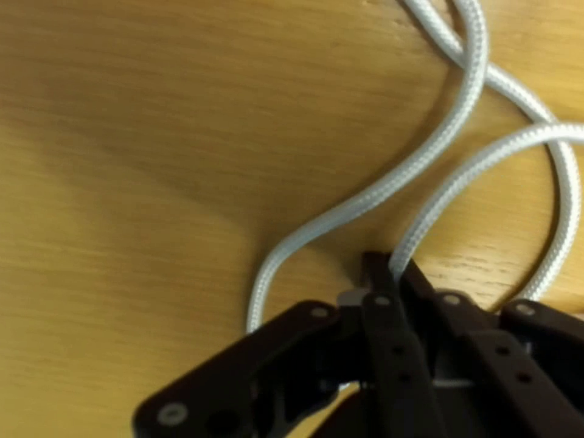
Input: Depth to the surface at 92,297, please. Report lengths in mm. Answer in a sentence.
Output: The camera is separated from the surface at 92,297 by 189 mm.
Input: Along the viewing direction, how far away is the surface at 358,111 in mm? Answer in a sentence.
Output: The distance from the camera to the surface at 358,111 comes out to 152 mm.
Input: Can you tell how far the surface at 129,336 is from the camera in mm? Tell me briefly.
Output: The camera depth at the surface at 129,336 is 194 mm.
